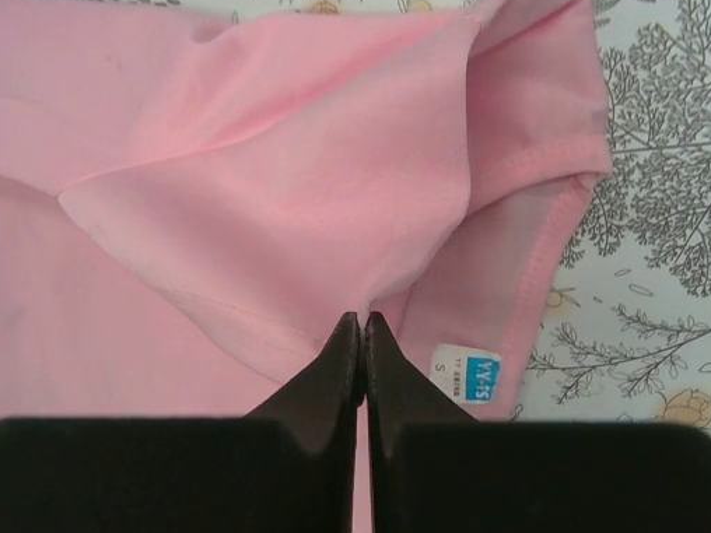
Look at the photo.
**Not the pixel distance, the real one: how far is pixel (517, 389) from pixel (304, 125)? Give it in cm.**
13.8 cm

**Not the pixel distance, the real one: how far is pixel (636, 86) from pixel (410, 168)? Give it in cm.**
9.3 cm

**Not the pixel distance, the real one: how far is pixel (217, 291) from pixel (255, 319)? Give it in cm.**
1.8 cm

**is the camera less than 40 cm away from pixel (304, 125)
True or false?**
true

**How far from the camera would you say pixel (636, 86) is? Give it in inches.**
7.8 in

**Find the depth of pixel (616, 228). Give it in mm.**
210 mm

